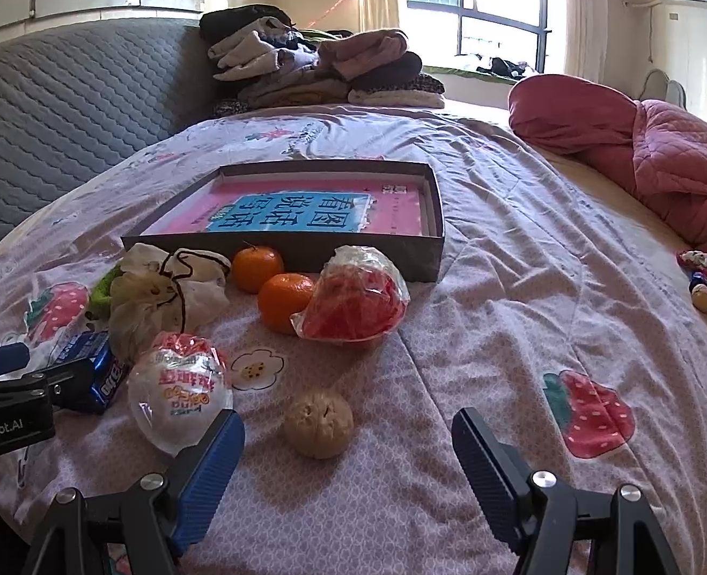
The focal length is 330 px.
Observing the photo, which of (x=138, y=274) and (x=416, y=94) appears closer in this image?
(x=138, y=274)

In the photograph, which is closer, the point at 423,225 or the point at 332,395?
the point at 332,395

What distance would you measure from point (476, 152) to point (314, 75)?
100.7 centimetres

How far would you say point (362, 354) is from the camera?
0.187 meters

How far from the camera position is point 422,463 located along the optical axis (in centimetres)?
13.4

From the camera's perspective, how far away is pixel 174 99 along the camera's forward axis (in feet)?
3.280

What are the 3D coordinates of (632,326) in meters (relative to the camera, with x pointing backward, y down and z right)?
(-0.199, 0.024, 0.232)

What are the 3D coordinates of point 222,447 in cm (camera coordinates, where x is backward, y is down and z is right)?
(-9.0, 5.0, -4.2)

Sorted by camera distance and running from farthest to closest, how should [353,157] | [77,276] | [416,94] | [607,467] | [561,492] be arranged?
[416,94] > [353,157] > [77,276] > [607,467] > [561,492]

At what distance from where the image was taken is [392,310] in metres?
0.173

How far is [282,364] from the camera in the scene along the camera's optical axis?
18.2 cm

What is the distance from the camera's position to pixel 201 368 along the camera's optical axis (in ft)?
0.437

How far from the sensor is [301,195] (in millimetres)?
394

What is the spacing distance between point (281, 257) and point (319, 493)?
0.580 ft

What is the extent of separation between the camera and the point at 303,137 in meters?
0.645

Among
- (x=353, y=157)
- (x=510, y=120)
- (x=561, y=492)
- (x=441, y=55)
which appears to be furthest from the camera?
(x=441, y=55)

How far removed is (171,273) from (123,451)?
0.112 m

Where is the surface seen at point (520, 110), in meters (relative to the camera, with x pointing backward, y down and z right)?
(-0.752, -0.517, 0.468)

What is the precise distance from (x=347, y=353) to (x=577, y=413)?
0.144 metres

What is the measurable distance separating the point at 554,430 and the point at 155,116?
1337 millimetres

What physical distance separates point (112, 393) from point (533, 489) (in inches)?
8.67

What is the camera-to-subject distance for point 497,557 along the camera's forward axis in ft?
0.303

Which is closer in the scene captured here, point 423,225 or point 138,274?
point 138,274
